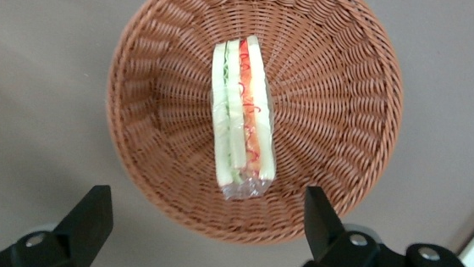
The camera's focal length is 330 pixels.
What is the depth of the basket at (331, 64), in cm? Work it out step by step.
Actual size ≈ 28.9 cm
Edges: (123, 162), (386, 35)
Apparent size = √((386 − 123)² + (162 − 35)²) = 292 px
Depth = focal length × actual size ÷ apparent size = 330 × 28.9 ÷ 292 = 32.7 cm
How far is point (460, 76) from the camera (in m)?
0.368
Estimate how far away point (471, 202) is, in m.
0.388
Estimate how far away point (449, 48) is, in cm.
36.4
